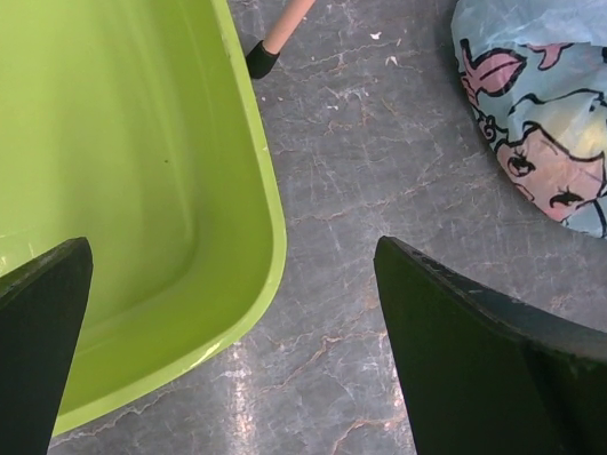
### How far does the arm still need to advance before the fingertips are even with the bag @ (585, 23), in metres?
0.23

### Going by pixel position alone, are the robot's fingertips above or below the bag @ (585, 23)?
below

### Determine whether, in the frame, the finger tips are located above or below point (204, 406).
above

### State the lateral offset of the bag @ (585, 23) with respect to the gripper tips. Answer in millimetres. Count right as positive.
249

